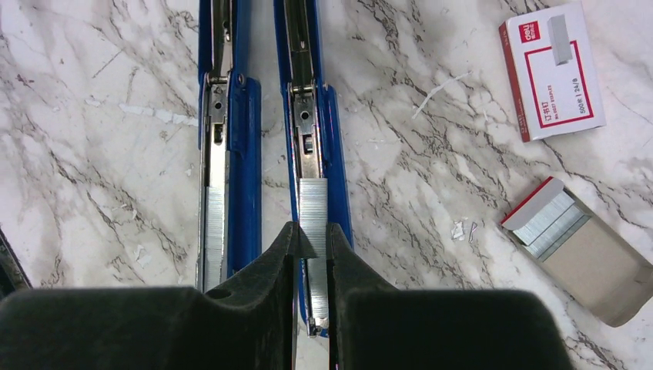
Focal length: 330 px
Question: What depth does the camera see the spot at pixel (51,79) at? Roughly is fine.
Answer: 9 inches.

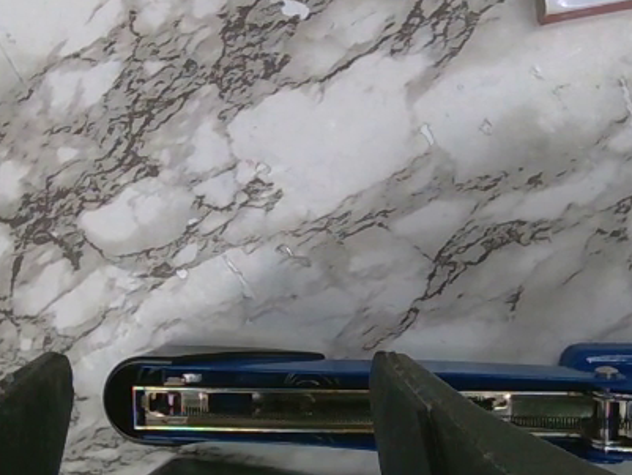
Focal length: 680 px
Question: What depth does the camera see the spot at pixel (308,400) at? Roughly is fine.
Answer: 7 inches.

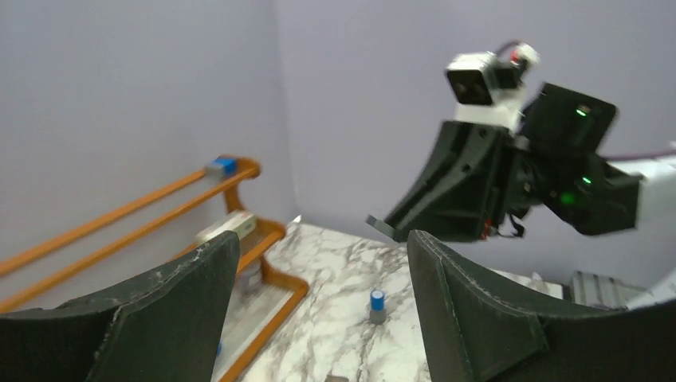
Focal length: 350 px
Question: What depth does the camera see the spot at pixel (299,134) at? Roughly is fine.
Answer: 38 inches.

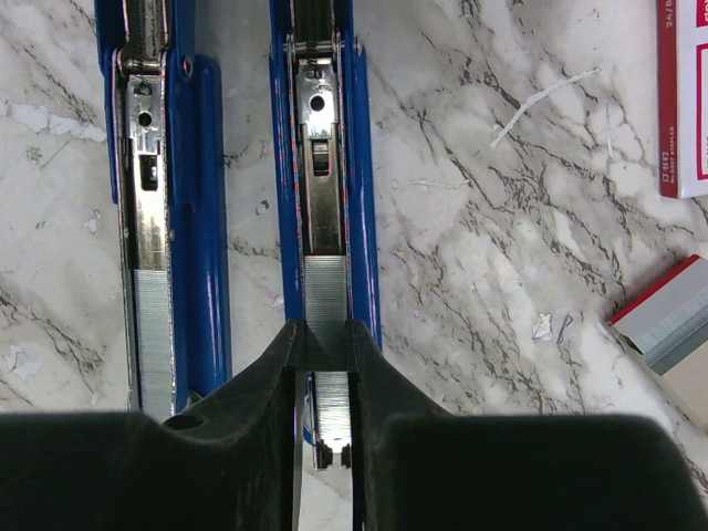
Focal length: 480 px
Question: What depth does the camera see the spot at pixel (548,220) at? Roughly is fine.
Answer: 7 inches.

